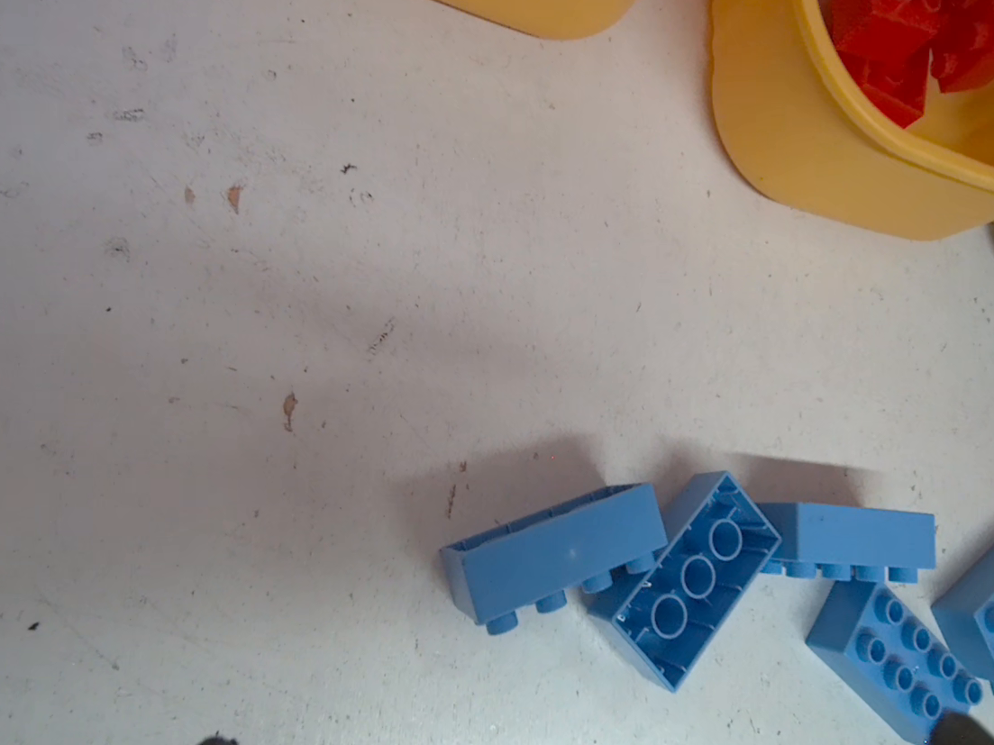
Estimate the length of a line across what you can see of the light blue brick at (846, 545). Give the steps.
Actual size ≈ 2.4 cm
Endpoints: (844, 579), (849, 507)
Apparent size = √((849 − 844)² + (579 − 507)²) = 72 px
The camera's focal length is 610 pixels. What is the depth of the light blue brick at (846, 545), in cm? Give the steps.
Depth = focal length × actual size / apparent size = 610 × 2.4 / 72 = 20.3 cm
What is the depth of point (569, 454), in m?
0.21
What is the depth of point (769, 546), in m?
0.21
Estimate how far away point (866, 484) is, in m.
0.26
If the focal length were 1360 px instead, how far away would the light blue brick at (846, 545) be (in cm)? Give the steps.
Depth = focal length × actual size / apparent size = 1360 × 2.4 / 72 = 45.3 cm
